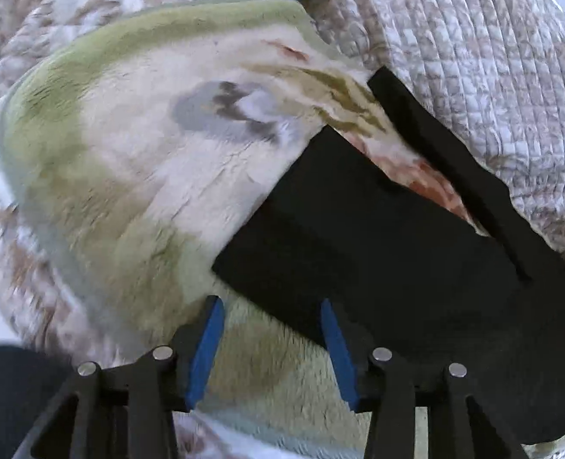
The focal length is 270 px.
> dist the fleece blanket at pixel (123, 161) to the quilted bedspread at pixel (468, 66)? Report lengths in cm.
54.2 centimetres.
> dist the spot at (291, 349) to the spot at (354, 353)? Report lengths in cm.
4.7 centimetres.
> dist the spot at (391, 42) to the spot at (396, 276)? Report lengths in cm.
42.3 centimetres.
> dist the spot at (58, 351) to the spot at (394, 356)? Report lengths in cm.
13.6 centimetres.
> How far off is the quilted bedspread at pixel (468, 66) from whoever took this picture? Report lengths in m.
0.324 metres.
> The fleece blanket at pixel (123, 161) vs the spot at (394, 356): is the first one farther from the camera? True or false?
True.
